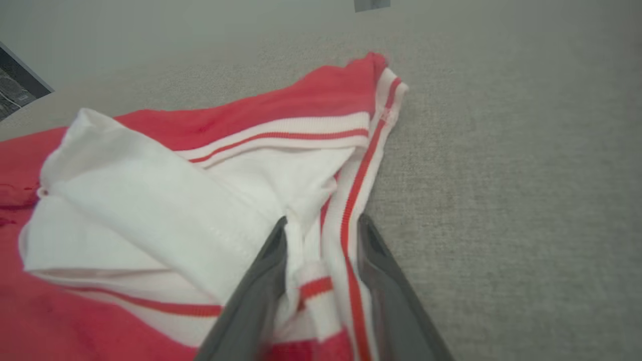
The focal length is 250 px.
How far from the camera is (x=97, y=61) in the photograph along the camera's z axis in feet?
2.115

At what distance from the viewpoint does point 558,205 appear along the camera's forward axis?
3.20 inches

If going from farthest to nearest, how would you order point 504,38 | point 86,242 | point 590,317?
point 504,38 → point 86,242 → point 590,317

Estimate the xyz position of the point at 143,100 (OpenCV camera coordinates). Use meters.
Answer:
(-0.163, -0.093, 0.223)

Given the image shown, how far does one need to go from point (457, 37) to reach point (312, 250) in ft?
0.553

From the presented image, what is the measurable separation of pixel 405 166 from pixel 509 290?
0.057 metres

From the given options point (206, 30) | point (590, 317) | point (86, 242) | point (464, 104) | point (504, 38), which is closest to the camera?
point (590, 317)

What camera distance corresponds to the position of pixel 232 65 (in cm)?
21.8

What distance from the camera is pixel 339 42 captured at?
0.633ft

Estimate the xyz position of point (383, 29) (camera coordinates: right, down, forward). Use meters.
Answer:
(0.050, -0.135, 0.191)

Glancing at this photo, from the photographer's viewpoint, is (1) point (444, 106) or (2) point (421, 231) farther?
(1) point (444, 106)

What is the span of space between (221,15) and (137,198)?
60.0cm

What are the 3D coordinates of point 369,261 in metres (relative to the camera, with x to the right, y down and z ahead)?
(0.016, 0.019, 0.078)

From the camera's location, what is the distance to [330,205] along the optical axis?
100 millimetres

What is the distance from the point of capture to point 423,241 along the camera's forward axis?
0.086m

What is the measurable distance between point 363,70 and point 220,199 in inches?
3.57

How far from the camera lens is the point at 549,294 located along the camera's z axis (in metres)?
0.069

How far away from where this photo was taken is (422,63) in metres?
0.147

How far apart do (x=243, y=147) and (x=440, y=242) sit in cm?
9.5

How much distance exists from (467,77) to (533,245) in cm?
9.6

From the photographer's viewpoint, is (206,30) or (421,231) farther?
(206,30)

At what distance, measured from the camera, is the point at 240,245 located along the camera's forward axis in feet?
0.307

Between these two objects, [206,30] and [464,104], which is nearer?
[464,104]
